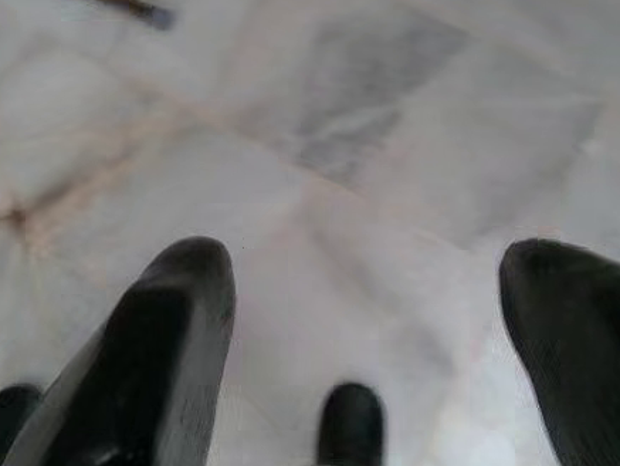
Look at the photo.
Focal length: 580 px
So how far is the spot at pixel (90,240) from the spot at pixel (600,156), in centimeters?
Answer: 64.1 cm.
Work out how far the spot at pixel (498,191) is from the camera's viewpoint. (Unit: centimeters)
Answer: 68.0 cm.
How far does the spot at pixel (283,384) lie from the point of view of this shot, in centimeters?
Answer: 63.5 cm.
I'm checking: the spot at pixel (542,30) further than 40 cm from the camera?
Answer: Yes.
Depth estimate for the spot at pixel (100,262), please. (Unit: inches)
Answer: 26.5 in.
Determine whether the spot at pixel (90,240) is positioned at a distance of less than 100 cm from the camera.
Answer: Yes.
